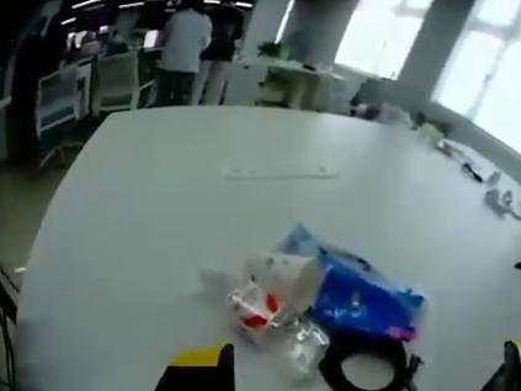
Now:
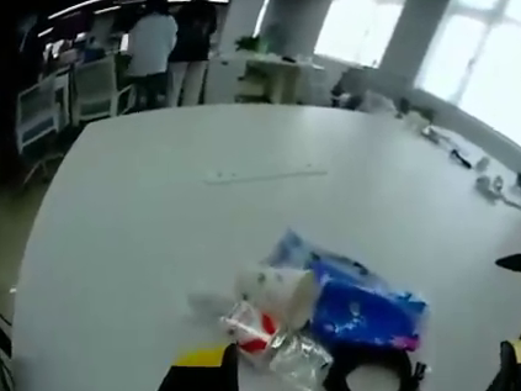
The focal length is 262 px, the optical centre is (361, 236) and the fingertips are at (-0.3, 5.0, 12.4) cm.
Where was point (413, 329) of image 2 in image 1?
[409, 322]
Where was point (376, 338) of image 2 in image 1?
[373, 327]
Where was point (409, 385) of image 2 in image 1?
[403, 376]
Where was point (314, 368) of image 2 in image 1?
[312, 350]
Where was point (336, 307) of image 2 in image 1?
[337, 296]
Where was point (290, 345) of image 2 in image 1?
[290, 327]
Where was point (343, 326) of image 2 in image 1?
[342, 313]
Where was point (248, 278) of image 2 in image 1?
[256, 261]
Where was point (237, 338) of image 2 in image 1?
[240, 313]
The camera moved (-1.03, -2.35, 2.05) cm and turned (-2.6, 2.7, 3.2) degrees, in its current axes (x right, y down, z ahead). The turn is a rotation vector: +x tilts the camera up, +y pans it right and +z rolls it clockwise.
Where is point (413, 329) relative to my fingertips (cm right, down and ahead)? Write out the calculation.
Same point in image 1: (409, 322)
Lens distortion: too large to triangulate
Depth by eye ≈ 29.9 cm
Right of the camera ≈ 6.3 cm
Down from the camera ≈ 11.4 cm
Offset = (right, down, depth) − fingertips = (6.3, 11.4, 29.9) − (-0.3, 5.0, 12.4) = (6.6, 6.4, 17.5) cm
Between the fingers? no
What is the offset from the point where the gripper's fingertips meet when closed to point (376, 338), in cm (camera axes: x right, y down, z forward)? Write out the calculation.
Same point in image 1: (373, 327)
Lens distortion: too large to triangulate
Depth by eye ≈ 28.4 cm
Right of the camera ≈ 1.7 cm
Down from the camera ≈ 11.7 cm
Offset = (right, down, depth) − fingertips = (1.7, 11.7, 28.4) − (-0.3, 5.0, 12.4) = (2.0, 6.7, 16.0) cm
Between the fingers? no
